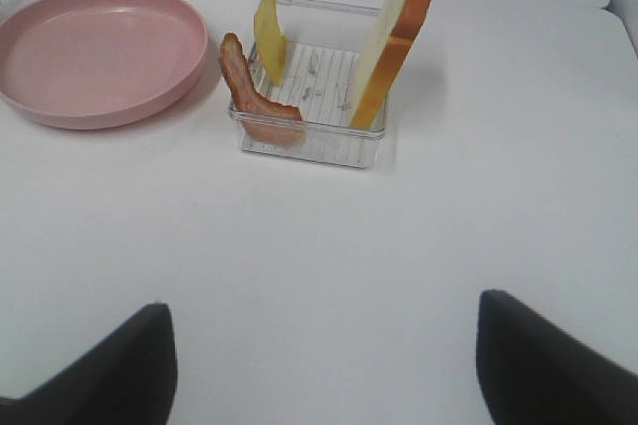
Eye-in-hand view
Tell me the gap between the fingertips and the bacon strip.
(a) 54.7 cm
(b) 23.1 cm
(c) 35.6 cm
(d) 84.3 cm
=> c
